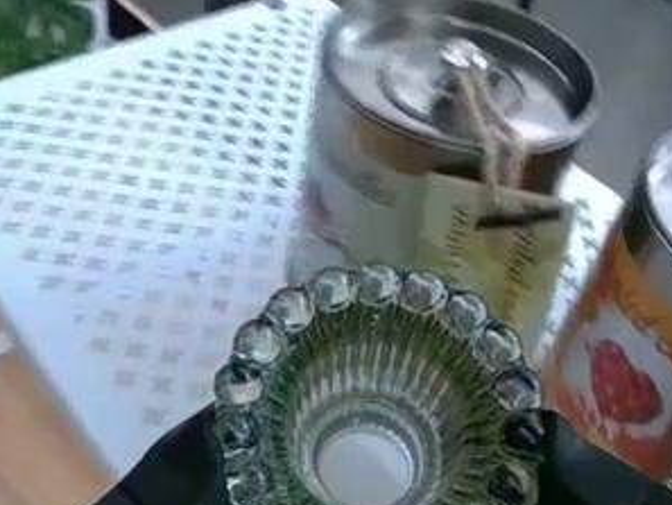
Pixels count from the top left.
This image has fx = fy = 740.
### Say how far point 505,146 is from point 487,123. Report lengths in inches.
0.4 in

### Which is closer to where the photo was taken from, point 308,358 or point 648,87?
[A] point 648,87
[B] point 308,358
[B]

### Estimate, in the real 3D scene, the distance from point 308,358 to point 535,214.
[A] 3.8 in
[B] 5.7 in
[A]

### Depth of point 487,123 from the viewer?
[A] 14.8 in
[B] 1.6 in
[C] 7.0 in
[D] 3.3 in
[C]

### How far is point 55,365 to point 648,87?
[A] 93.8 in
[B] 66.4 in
[A]

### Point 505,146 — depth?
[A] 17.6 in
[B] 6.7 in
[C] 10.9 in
[B]

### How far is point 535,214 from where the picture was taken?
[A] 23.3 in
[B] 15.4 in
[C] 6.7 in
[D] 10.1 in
[C]

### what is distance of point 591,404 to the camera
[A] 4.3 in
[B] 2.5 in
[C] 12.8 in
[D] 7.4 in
[D]

